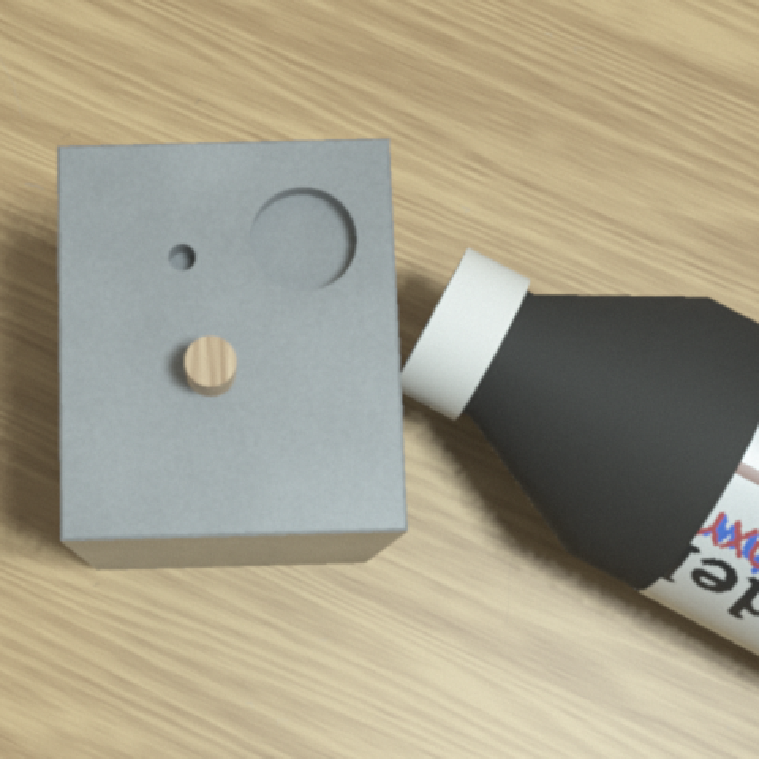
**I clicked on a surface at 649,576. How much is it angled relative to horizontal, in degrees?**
73

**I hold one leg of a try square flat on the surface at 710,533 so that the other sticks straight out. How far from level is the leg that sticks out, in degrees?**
52

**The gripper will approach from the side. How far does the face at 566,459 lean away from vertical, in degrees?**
39

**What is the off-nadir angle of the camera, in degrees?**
12

